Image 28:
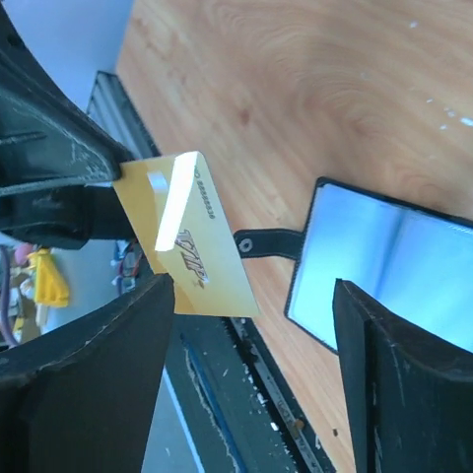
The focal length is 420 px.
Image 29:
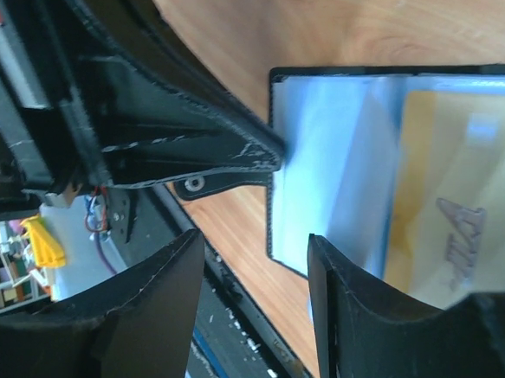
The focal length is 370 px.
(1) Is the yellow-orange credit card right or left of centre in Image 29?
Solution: Right
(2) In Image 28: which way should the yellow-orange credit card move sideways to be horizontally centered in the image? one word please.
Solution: Right
